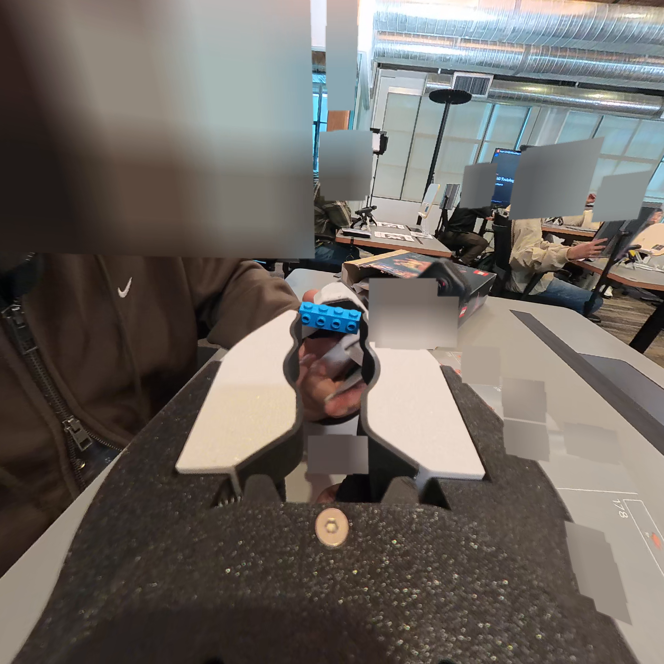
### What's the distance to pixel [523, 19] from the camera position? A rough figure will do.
Roughly 3.2 m

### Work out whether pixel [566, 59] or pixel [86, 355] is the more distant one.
Pixel [566, 59]

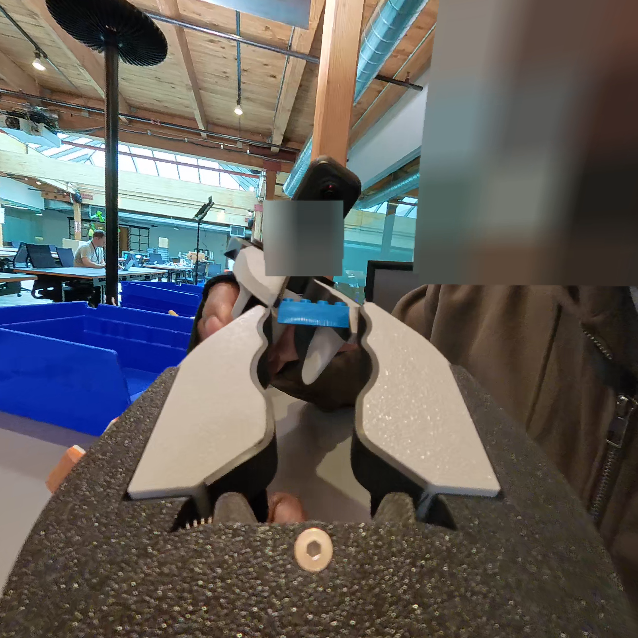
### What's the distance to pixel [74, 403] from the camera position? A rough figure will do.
Roughly 0.3 m

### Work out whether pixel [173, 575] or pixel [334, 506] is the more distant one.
Pixel [334, 506]

